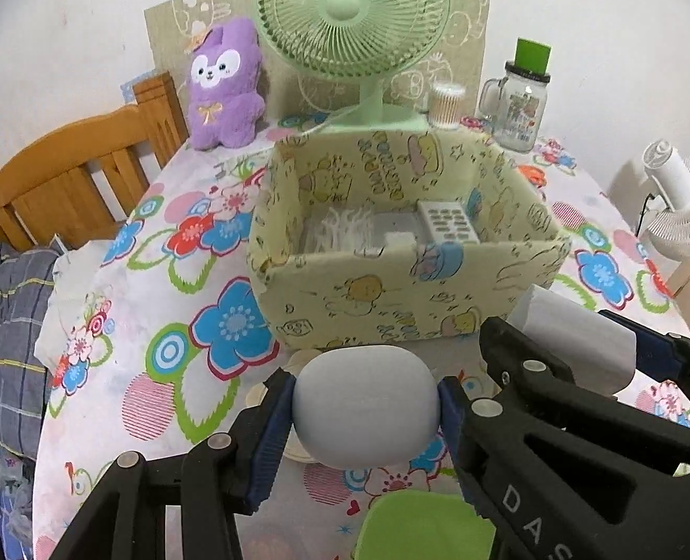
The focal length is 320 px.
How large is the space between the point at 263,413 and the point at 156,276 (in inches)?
11.20

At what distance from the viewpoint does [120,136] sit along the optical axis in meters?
0.495

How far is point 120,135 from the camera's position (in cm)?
49.5

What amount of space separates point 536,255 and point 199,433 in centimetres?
25.6

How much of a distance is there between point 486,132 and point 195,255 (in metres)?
0.486

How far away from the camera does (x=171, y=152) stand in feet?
1.760

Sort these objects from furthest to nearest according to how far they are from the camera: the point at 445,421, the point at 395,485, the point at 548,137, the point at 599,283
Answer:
the point at 548,137 → the point at 599,283 → the point at 395,485 → the point at 445,421

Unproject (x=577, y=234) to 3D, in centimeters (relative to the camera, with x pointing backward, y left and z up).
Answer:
(-31.2, -27.7, 5.9)

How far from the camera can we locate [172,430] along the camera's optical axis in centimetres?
20.0

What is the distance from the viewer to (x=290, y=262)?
0.161 meters

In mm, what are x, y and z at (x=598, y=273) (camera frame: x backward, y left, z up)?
(-272, -275, 11)

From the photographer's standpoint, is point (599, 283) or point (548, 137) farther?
point (548, 137)

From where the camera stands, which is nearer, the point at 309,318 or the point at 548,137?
the point at 309,318

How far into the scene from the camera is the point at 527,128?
398 mm

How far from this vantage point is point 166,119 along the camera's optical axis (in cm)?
48.4

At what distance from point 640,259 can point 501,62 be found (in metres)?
0.418

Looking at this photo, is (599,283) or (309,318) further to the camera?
(599,283)

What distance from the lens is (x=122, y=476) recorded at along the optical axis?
0.054 metres

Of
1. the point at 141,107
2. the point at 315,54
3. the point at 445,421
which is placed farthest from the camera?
the point at 141,107

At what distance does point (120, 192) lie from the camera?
0.607 metres

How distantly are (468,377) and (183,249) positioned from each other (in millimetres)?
309

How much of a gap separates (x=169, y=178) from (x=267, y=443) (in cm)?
48.5

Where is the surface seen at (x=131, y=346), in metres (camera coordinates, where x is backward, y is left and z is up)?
(-0.248, 0.199, -0.059)
